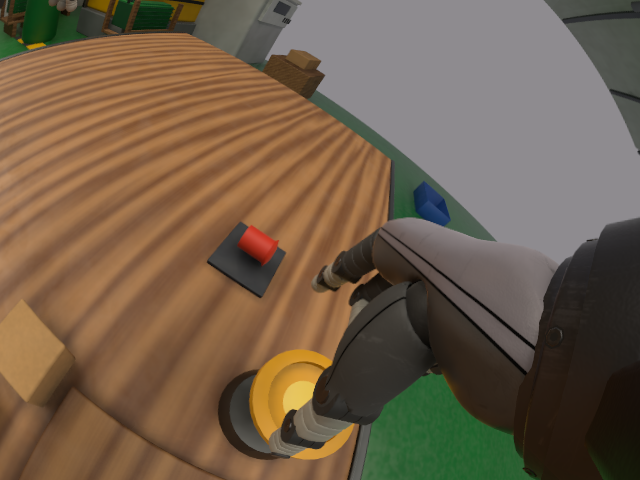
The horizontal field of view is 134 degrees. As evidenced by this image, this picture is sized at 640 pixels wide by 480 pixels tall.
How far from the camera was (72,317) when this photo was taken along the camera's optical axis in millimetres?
200

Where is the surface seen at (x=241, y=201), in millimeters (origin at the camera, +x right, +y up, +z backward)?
(-137, 67, -461)

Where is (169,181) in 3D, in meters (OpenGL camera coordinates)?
(-0.246, 0.096, -0.395)

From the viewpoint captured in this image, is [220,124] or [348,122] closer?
[220,124]

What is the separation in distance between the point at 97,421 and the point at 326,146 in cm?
84.4

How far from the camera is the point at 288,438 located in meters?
0.095

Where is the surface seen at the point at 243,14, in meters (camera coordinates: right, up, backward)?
(-0.994, 2.931, -2.607)

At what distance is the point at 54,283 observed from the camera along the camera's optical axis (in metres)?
0.203

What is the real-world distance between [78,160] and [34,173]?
8.1 cm

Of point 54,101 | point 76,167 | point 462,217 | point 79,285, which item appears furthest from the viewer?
point 462,217

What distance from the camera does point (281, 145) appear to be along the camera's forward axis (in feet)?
2.196

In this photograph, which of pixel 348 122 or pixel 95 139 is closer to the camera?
pixel 95 139

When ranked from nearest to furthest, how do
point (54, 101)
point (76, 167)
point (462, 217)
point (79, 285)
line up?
1. point (79, 285)
2. point (76, 167)
3. point (54, 101)
4. point (462, 217)

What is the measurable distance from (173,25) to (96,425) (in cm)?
373.9

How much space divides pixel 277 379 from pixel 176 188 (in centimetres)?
33.8

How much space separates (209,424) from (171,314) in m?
0.132

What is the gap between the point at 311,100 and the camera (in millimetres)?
3822

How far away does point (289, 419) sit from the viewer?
0.104 m

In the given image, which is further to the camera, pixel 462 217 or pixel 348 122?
pixel 462 217

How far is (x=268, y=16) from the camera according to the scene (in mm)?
2766

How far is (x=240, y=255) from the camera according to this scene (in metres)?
0.380

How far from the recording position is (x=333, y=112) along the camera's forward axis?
3.995 m

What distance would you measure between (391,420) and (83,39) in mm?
2129
